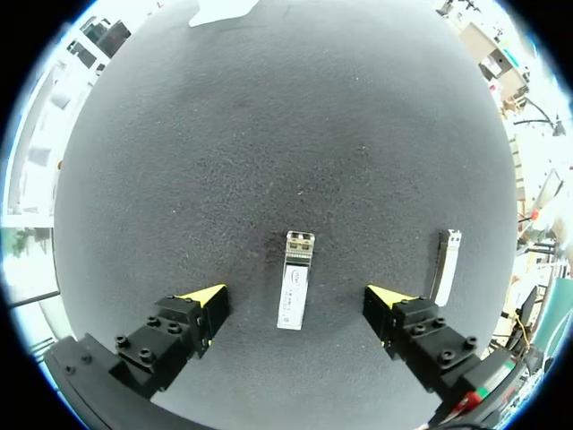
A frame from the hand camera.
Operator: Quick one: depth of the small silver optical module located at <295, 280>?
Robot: ~9.5 centimetres
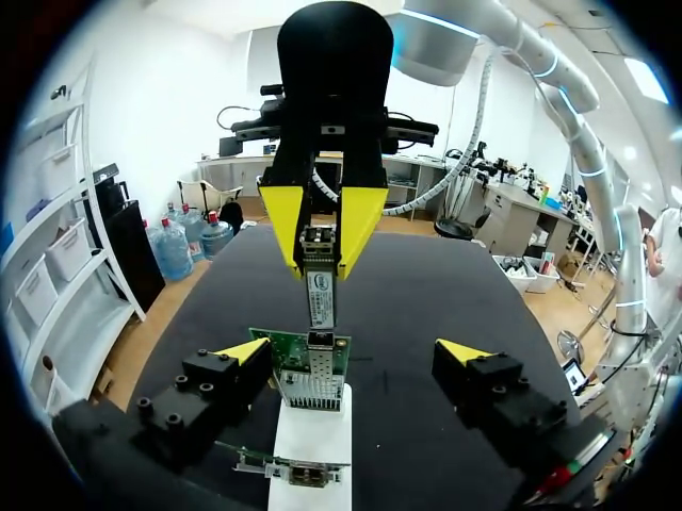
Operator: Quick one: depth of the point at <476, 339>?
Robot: ~31.0 centimetres
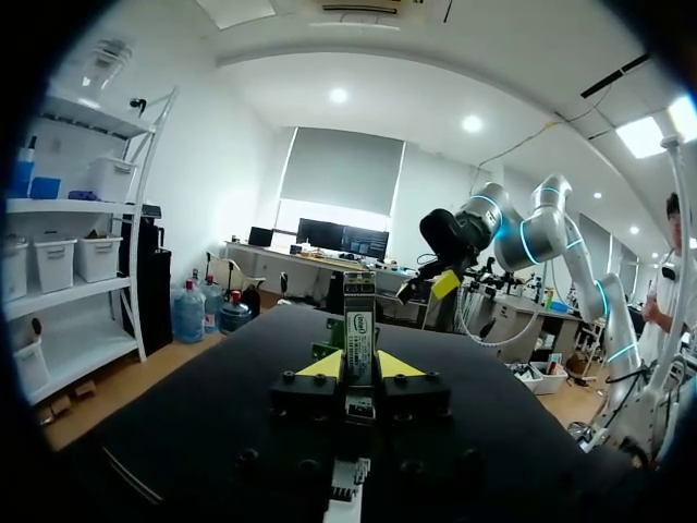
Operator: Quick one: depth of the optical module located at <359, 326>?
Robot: ~10.6 centimetres
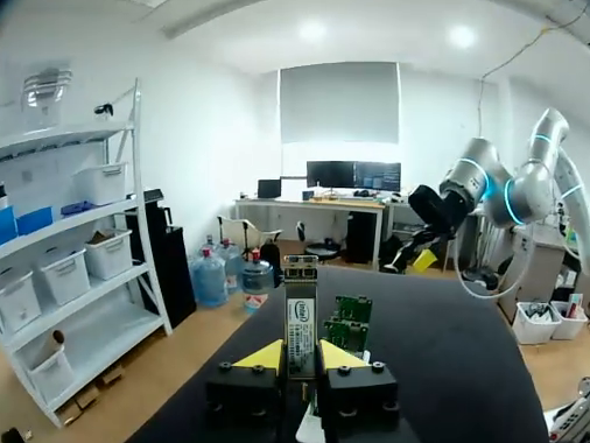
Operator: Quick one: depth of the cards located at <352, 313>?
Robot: ~38.3 centimetres
